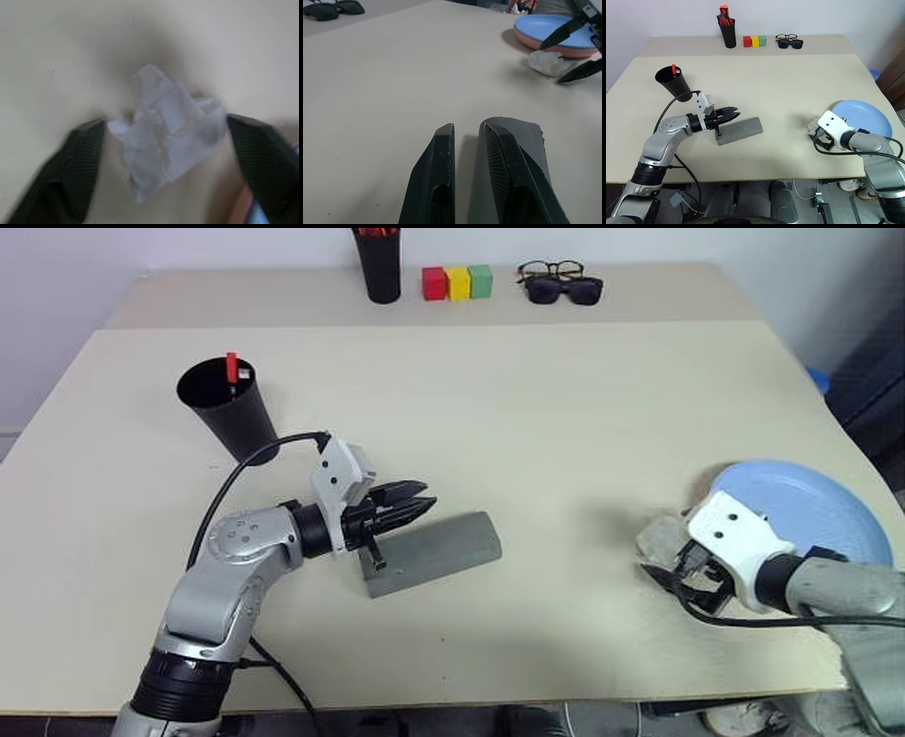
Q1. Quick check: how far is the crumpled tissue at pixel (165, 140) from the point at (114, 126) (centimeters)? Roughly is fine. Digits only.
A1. 3

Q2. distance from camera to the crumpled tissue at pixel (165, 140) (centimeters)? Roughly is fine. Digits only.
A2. 9

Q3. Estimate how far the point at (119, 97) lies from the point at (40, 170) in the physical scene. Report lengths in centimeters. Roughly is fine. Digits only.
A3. 6

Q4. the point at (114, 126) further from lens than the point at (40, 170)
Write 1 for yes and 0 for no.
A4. 1

